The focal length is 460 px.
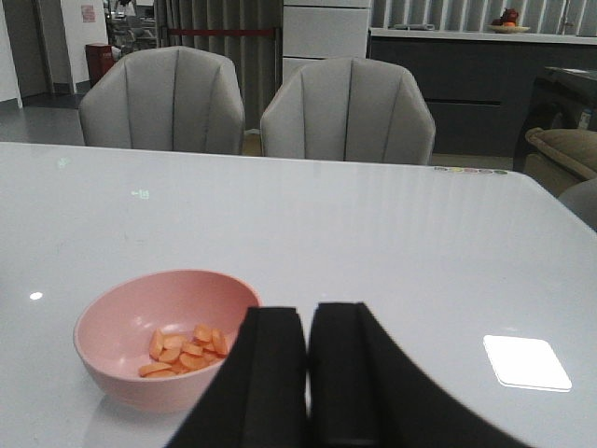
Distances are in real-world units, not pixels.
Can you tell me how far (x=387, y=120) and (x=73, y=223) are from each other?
0.908 m

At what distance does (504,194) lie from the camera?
0.768 metres

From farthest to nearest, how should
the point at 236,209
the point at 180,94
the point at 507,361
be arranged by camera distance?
the point at 180,94, the point at 236,209, the point at 507,361

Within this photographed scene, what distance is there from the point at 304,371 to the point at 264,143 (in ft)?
3.912

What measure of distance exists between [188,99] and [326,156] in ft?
1.467

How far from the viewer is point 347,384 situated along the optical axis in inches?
3.42

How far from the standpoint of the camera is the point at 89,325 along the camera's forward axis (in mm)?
343

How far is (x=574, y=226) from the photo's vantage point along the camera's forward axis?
0.660 meters

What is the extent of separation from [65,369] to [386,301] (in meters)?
0.296

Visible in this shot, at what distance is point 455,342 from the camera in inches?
16.38

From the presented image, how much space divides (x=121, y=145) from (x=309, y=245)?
3.271ft

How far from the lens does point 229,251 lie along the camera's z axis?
1.835ft

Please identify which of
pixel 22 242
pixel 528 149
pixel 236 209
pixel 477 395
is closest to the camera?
pixel 477 395

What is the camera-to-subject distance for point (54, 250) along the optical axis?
548 millimetres

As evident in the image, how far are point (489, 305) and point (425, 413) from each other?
0.439 m

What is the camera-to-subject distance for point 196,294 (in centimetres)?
40.3

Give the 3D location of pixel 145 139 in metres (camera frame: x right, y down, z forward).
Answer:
(-0.461, -0.225, 1.409)

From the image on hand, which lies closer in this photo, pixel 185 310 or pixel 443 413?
pixel 443 413

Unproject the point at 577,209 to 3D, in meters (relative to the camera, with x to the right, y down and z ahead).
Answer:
(0.435, -0.006, 0.716)

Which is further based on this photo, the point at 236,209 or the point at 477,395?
the point at 236,209

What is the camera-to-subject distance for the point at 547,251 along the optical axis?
58.6 centimetres

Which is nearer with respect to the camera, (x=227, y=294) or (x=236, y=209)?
(x=227, y=294)

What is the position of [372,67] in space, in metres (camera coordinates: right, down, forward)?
(0.219, -0.415, 1.316)
